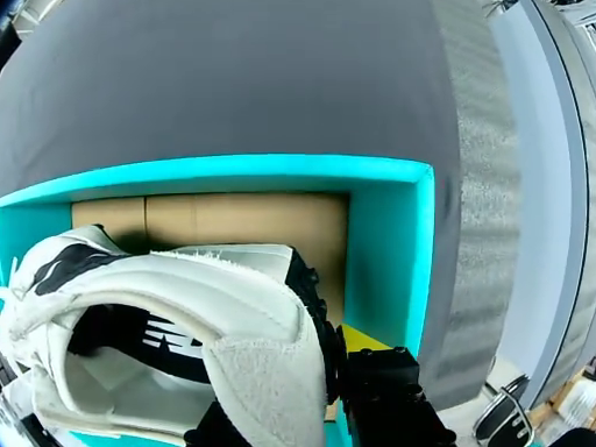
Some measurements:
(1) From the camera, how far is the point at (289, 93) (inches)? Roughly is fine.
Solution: The depth is 9 inches.
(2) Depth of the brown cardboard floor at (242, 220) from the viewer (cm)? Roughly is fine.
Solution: Roughly 22 centimeters from the viewpoint.
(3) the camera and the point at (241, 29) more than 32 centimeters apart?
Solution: no
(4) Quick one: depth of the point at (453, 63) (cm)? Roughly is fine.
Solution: Close to 22 centimeters.
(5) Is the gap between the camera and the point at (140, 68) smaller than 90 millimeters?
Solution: no
